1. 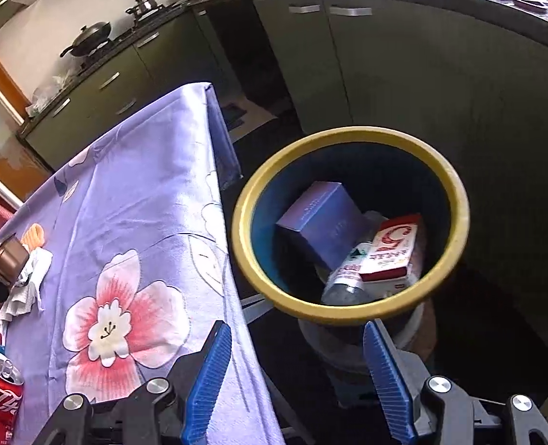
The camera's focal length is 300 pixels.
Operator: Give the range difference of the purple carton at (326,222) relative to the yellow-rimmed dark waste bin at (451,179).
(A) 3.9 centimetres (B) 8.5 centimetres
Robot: B
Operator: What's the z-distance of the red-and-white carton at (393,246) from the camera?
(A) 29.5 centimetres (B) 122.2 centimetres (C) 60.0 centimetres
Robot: A
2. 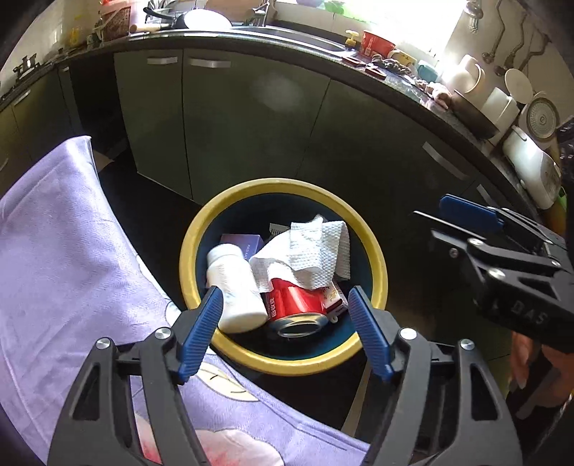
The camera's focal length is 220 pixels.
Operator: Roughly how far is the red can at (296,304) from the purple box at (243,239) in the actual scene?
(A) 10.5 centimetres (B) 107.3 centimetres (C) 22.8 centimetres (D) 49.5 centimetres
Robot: A
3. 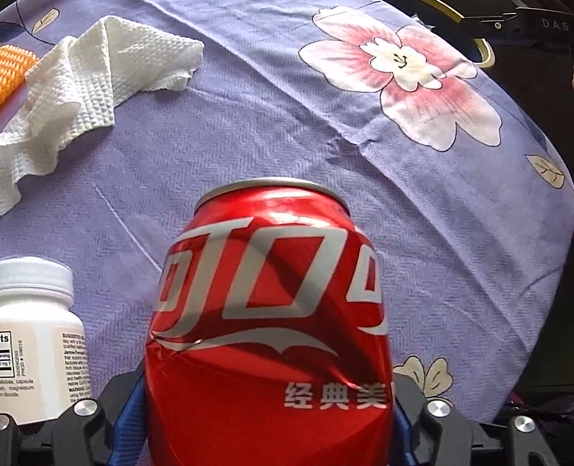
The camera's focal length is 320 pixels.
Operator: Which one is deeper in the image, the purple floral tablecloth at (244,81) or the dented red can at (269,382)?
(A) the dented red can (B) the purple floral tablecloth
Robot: B
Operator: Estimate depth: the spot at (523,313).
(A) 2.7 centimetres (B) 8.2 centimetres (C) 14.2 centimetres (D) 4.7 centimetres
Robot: C
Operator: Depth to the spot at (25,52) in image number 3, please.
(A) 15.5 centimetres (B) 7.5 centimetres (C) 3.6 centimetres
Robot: A
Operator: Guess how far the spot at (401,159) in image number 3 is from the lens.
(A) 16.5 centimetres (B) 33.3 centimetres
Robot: A
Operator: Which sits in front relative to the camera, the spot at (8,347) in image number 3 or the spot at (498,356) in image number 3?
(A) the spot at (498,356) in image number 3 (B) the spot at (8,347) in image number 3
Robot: B
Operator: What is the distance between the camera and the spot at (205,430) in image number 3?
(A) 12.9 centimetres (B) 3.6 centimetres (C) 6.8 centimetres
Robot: C
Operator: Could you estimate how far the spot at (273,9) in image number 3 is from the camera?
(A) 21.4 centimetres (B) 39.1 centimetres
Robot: A
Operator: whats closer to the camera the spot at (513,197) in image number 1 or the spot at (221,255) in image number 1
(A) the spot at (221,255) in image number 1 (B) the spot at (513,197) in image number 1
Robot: A
